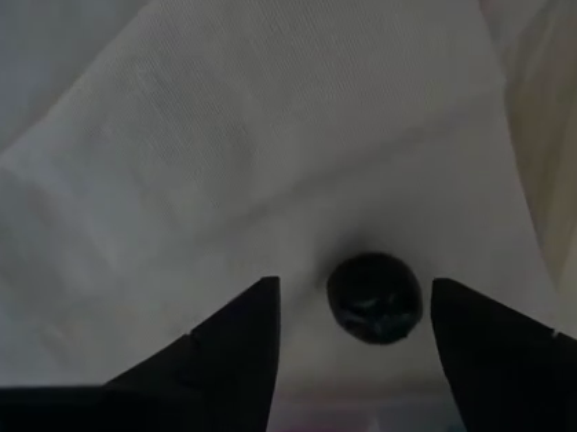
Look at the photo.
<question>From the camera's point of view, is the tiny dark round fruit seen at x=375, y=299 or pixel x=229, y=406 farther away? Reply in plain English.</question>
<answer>Of pixel x=229, y=406 and the tiny dark round fruit seen at x=375, y=299, the one with the larger depth is the tiny dark round fruit seen at x=375, y=299.</answer>
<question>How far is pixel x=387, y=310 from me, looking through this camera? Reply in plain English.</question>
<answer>The distance from the camera to pixel x=387, y=310 comes out to 0.108 metres.</answer>
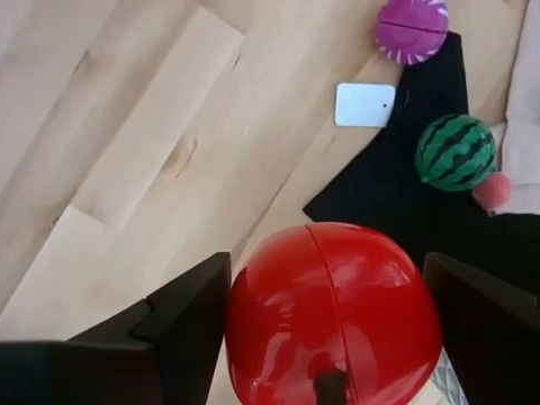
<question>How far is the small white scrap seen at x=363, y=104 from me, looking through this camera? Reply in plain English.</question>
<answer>The distance from the camera to the small white scrap seen at x=363, y=104 comes out to 0.309 metres.</answer>
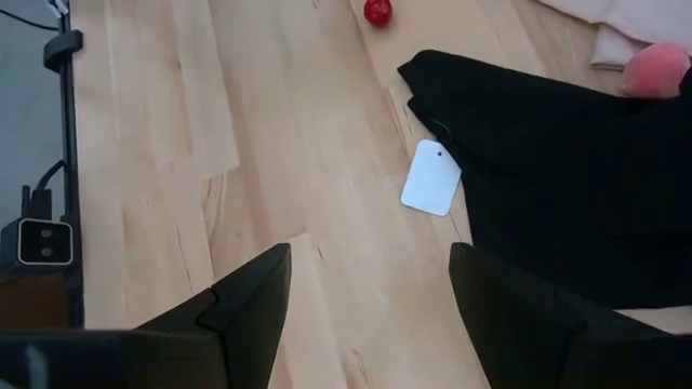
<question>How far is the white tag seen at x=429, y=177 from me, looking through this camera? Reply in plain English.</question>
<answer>The distance from the camera to the white tag seen at x=429, y=177 comes out to 0.259 metres.</answer>
